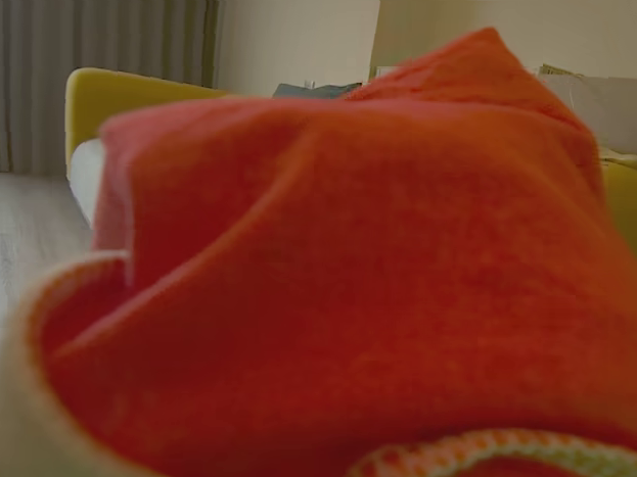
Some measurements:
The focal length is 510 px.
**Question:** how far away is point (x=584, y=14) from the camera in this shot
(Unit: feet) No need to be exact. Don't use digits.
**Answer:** Five feet

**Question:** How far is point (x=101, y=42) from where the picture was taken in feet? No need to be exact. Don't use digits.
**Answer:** Eleven feet

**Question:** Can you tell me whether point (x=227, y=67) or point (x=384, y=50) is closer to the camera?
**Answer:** Point (x=384, y=50)

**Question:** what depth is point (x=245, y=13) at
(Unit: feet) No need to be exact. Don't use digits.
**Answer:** Eleven feet

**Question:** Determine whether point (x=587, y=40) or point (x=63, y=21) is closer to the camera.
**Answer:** Point (x=587, y=40)

